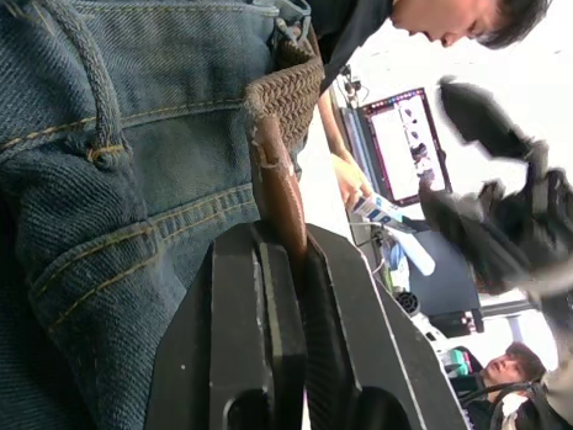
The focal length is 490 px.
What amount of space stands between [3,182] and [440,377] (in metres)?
0.086

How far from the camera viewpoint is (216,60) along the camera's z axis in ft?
0.627

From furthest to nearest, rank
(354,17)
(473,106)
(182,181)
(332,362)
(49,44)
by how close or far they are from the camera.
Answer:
(354,17) > (473,106) > (182,181) > (49,44) > (332,362)

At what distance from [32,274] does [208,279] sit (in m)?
0.046

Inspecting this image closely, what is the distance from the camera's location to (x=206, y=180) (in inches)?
7.35

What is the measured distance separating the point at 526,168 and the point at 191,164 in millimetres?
172

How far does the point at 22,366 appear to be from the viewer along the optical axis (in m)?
0.095

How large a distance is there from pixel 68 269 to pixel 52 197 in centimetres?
1.5

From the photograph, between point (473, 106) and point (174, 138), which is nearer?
point (174, 138)

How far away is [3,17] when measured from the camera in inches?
3.57

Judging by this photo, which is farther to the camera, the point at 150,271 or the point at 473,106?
the point at 473,106

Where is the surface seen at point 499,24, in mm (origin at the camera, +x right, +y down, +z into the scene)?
(388, -349, 916)

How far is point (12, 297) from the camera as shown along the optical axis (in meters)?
0.096

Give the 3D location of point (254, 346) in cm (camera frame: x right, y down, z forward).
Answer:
(-0.4, 1.6, 6.0)

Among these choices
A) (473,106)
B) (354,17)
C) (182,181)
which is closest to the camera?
(182,181)

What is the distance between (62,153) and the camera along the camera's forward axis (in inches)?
3.86

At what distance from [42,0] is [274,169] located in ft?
0.195

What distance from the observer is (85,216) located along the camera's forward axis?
9.7cm

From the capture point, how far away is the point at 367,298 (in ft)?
0.223

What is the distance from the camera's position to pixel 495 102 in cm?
26.3

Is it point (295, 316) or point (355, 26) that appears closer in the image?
point (295, 316)

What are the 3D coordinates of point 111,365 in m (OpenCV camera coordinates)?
(-0.035, 0.030, 0.095)
